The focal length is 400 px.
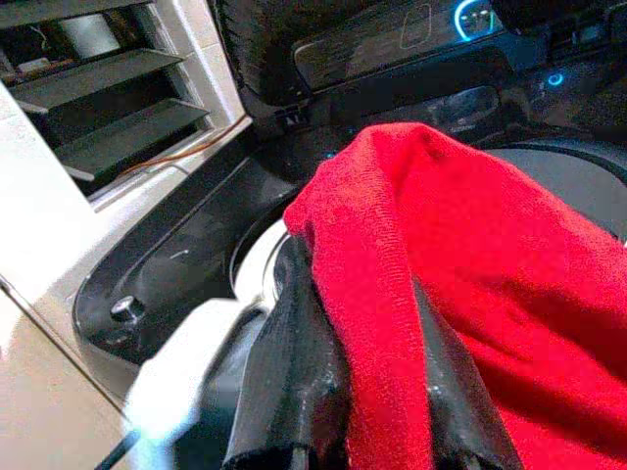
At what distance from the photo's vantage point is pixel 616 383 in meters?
0.090

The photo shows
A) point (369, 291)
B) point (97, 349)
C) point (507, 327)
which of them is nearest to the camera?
point (369, 291)

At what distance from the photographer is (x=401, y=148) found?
3.90 inches

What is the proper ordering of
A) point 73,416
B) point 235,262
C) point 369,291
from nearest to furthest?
point 369,291
point 235,262
point 73,416

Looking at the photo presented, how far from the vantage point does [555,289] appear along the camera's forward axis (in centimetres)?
9.3

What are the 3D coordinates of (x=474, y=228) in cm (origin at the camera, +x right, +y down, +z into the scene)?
(4.3, 0.0, 10.4)

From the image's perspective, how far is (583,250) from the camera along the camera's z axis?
0.091 metres

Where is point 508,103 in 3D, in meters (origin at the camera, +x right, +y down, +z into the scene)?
(0.238, -0.153, 0.475)

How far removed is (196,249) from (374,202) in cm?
47.3

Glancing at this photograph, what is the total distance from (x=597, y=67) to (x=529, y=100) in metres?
0.070

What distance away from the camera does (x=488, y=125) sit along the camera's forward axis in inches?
19.85

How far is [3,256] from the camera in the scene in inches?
22.37

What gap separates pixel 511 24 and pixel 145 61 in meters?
0.700

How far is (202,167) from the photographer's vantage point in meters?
0.569

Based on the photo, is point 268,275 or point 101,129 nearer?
point 268,275

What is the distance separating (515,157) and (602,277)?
45.7 cm

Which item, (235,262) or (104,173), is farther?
(104,173)

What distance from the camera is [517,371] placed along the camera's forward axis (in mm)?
94

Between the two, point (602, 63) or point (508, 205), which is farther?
point (602, 63)

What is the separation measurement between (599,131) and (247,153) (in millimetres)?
474

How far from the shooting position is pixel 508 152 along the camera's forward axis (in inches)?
19.67

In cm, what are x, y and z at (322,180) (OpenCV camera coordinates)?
(0.2, -1.0, 8.5)
